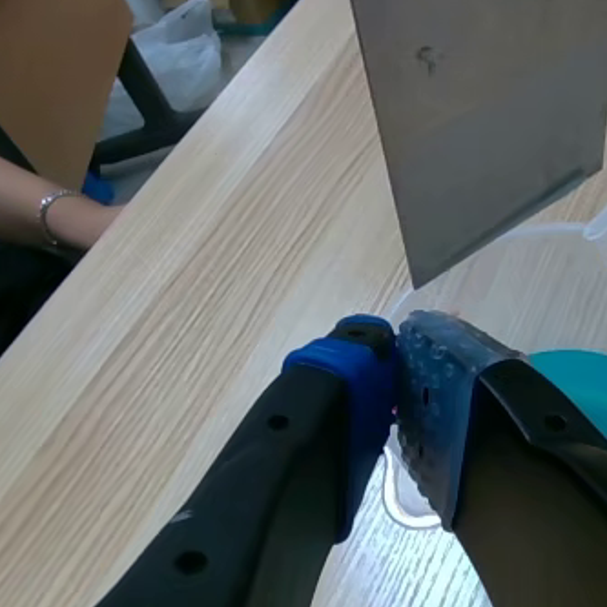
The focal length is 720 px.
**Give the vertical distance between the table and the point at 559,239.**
Roughly 3.3 inches.

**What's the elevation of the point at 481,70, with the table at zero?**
Roughly 7.2 inches.

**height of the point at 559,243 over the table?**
Roughly 3.2 inches.

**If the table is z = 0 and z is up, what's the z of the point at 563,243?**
Roughly 3.2 inches.

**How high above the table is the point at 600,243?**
Roughly 3.2 inches.

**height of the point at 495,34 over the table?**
Roughly 7.3 inches.

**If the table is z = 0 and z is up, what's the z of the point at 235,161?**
Roughly 0.0 inches.

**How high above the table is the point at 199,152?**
Roughly 0.0 inches.

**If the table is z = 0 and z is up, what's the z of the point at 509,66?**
Roughly 7.1 inches.

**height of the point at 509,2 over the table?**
Roughly 7.4 inches.

